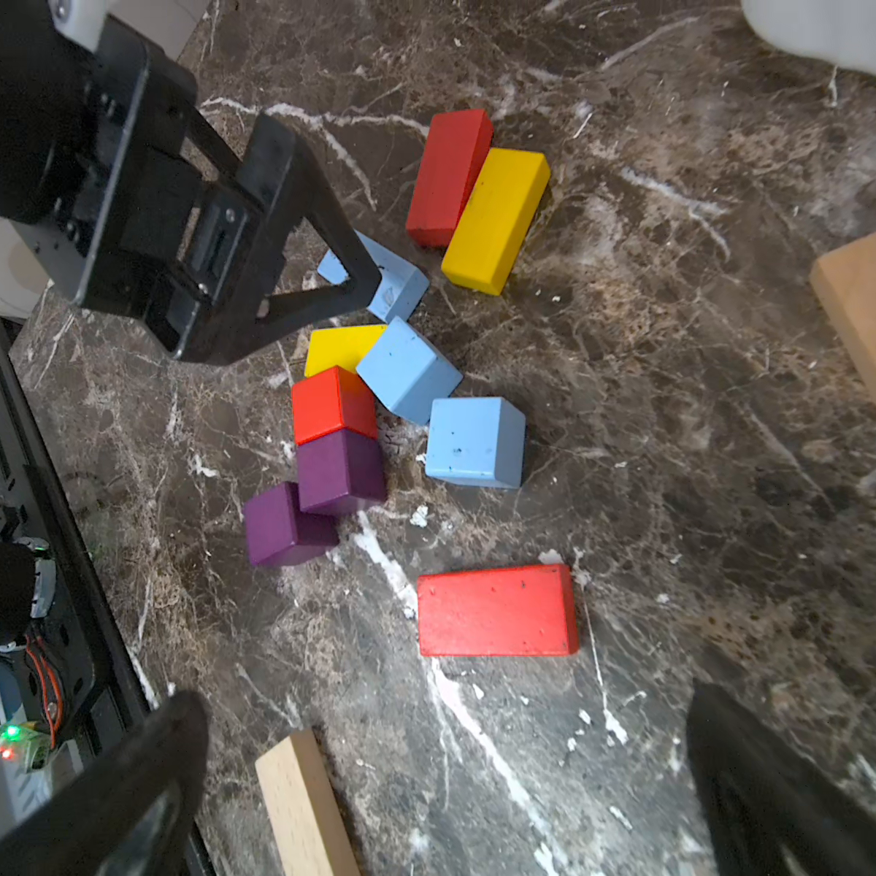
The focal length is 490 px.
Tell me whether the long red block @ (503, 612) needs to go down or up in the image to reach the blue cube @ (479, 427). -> Up
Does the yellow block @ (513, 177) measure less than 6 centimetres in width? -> Yep
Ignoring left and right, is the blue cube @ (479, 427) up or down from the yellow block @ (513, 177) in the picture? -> Down
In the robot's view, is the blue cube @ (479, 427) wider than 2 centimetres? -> Yep
